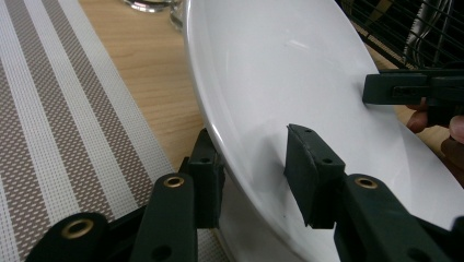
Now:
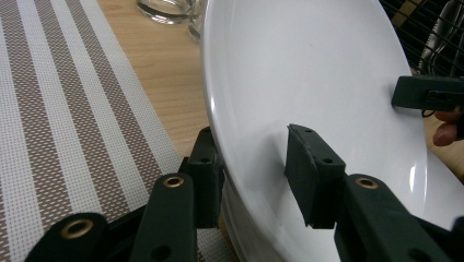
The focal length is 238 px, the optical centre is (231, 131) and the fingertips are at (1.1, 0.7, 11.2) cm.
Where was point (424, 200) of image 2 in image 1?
[410, 188]
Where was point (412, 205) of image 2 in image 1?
[400, 195]
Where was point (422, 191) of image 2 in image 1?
[407, 179]
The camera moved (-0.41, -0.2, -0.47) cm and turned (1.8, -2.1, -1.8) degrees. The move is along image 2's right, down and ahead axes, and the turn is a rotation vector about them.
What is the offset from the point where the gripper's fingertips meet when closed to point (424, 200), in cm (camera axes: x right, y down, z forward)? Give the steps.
In image 1: (410, 188)
Lens distortion: small
Corrected for the turn = (410, 188) rotated by (-1.8, 2.1, 1.8) degrees = (424, 204)
Disparity in y = 204 - 200 = 4 px, too small to triangulate
Estimated depth: about 18.0 cm
Right of the camera = (x - centre x) * depth / focal length = (424 - 231) * 18.0 / 238 = 14.6 cm
Down from the camera = (y - centre y) * depth / focal length = (200 - 131) * 18.0 / 238 = 5.2 cm
Offset = (right, down, depth) - fingertips = (14.6, 5.2, 18.0) - (1.1, 0.7, 11.2) = (13.5, 4.5, 6.8) cm
Between the fingers? no
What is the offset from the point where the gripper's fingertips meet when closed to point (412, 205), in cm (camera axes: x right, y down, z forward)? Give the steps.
In image 1: (400, 195)
Lens distortion: small
Corrected for the turn = (400, 195) rotated by (-1.8, 2.1, 1.8) degrees = (413, 211)
Disparity in y = 211 - 205 = 6 px, too small to triangulate
Estimated depth: about 17.5 cm
Right of the camera: about 13.4 cm
Down from the camera: about 5.6 cm
Offset = (right, down, depth) - fingertips = (13.4, 5.6, 17.5) - (1.1, 0.7, 11.2) = (12.3, 4.9, 6.3) cm
Between the fingers? no
